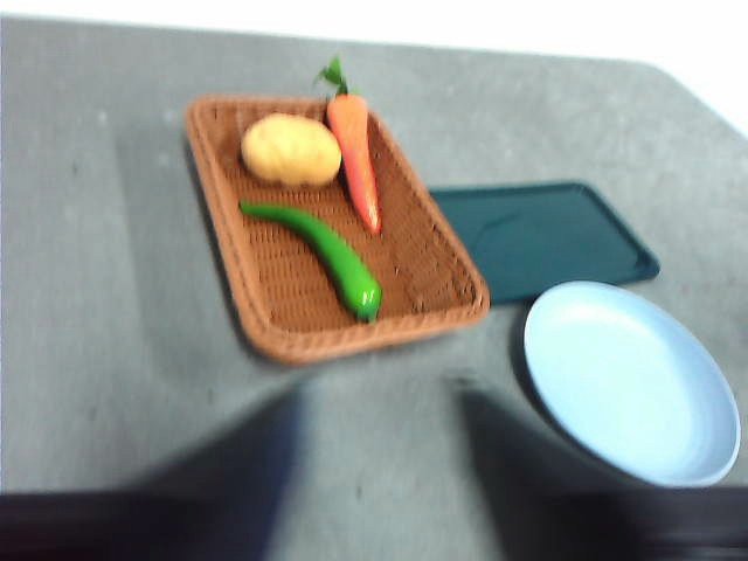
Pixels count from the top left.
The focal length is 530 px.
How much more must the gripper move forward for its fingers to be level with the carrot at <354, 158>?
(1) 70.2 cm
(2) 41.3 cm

2

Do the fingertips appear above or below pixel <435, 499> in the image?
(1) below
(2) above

2

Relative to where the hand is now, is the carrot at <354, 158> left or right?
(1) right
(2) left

2

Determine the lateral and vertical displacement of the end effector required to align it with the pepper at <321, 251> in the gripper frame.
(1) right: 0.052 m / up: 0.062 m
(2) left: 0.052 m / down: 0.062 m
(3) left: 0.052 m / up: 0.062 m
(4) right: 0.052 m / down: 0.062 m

2

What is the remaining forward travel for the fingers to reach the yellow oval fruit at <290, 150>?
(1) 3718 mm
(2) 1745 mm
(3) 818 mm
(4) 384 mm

4

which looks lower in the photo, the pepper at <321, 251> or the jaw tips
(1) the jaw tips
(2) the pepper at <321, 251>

1

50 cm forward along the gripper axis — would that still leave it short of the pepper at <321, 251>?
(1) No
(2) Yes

1

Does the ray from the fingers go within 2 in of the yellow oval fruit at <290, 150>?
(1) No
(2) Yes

1

